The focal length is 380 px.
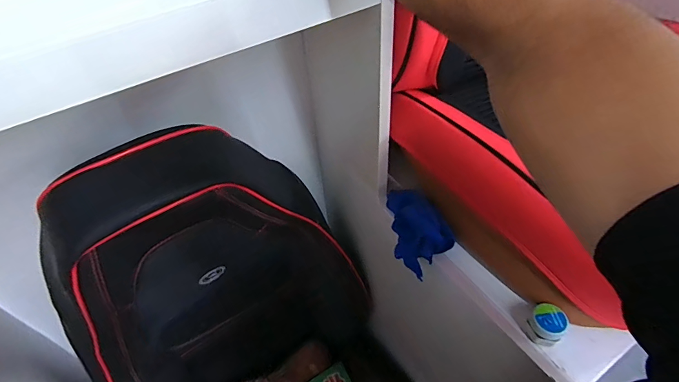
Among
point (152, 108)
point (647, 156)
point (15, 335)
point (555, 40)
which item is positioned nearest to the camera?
point (647, 156)

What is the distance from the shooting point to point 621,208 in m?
0.188

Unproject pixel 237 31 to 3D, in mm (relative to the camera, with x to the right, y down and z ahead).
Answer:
(-91, -144, 342)

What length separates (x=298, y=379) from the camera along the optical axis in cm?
85.9

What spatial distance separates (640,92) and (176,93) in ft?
1.712

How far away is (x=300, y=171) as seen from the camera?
75.1 cm

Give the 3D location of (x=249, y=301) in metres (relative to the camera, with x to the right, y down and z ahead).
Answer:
(-0.175, 0.214, 0.740)

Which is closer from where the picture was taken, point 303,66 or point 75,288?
point 75,288

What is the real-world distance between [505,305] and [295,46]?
1.618ft

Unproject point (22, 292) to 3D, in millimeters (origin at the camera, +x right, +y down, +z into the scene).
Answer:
(-522, 167, 627)

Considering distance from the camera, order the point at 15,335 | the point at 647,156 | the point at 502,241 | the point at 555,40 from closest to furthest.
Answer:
the point at 647,156, the point at 555,40, the point at 502,241, the point at 15,335

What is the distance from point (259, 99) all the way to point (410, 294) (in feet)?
1.436

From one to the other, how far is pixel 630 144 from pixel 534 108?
2.12 inches

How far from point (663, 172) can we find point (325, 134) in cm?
56.2

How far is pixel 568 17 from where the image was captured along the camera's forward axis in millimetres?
210

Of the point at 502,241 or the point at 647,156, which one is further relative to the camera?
the point at 502,241

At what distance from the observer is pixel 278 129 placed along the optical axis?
2.225ft

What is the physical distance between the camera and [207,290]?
2.221 ft

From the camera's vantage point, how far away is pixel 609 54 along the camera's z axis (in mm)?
198

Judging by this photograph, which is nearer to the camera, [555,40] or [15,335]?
[555,40]

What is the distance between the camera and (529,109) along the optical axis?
228 mm

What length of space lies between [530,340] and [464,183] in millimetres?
206

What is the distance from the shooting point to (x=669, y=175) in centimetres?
17.3
